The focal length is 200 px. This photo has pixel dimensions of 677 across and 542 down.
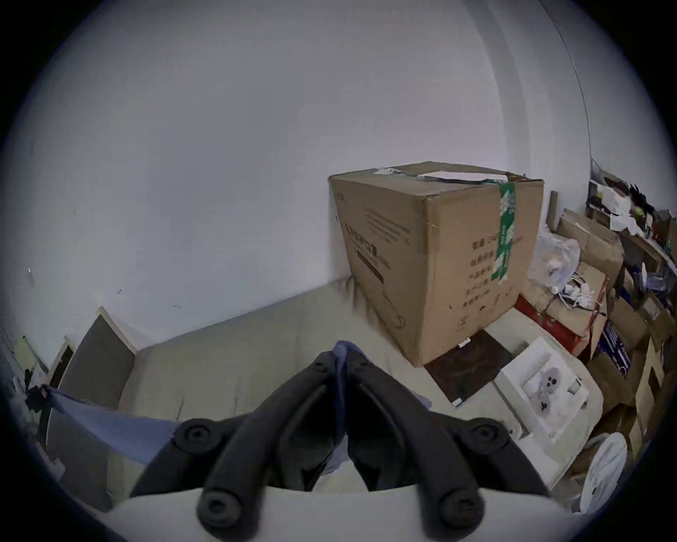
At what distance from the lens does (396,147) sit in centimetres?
78.6

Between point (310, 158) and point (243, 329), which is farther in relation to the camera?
point (243, 329)

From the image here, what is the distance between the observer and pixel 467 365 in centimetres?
48.1

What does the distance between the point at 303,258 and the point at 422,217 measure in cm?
68.3

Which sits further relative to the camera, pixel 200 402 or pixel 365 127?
pixel 365 127

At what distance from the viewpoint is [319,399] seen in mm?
71

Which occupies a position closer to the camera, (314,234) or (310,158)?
(310,158)

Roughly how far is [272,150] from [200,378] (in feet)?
3.135

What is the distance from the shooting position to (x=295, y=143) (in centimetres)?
67.4

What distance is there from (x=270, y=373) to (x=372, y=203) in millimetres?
627

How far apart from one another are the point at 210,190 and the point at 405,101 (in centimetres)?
94.0

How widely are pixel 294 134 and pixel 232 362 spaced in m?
0.930

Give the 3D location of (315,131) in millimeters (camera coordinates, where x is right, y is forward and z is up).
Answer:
(-91, 669, 557)

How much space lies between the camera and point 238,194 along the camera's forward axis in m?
0.700

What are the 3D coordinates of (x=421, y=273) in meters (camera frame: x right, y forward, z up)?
(0.164, 0.376, -0.004)

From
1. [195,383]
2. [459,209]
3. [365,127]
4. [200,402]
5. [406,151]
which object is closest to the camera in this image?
[459,209]

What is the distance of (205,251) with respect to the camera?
29.63 inches

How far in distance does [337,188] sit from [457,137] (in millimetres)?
795

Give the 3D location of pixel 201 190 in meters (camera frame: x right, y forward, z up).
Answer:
(-0.547, 0.636, 0.324)

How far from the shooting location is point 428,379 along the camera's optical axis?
0.488m

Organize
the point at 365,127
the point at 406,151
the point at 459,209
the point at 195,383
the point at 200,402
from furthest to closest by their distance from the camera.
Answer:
the point at 406,151 > the point at 365,127 > the point at 195,383 > the point at 200,402 > the point at 459,209

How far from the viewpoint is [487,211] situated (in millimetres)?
326

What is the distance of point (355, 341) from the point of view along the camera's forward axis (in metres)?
0.669
